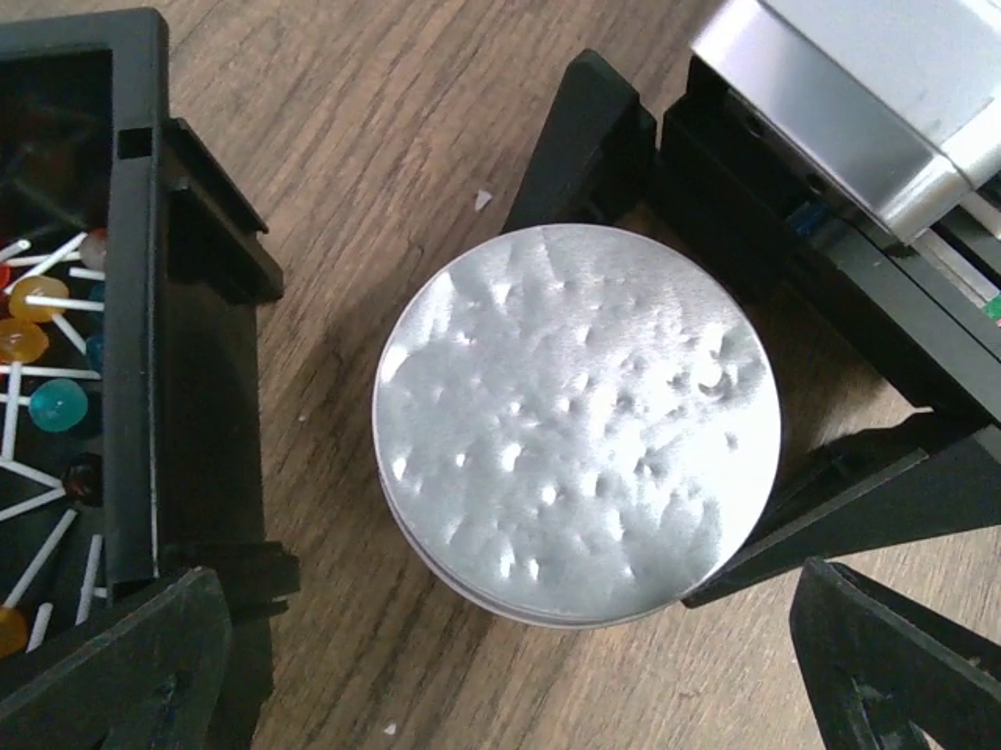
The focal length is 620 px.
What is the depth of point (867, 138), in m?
0.075
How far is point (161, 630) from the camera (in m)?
0.078
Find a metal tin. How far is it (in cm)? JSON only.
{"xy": [574, 402], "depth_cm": 12.1}
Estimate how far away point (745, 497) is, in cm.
11.7
